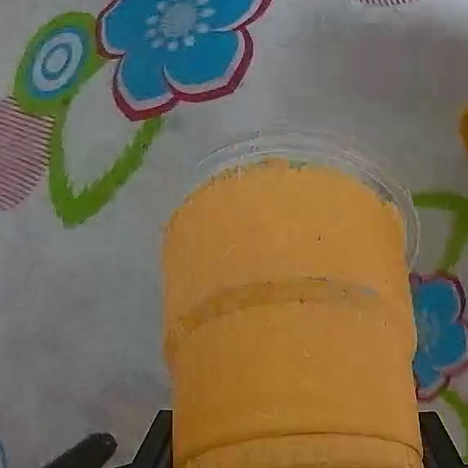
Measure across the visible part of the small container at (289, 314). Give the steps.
Actual size ~ 5.5 cm
Edge pixels: (164, 339), (415, 330)
Size in the image = sqrt((415 - 164)**2 + (339 - 330)**2) = 251 px
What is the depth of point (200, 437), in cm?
9.3
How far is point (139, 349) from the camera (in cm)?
20.1
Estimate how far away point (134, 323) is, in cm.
20.2
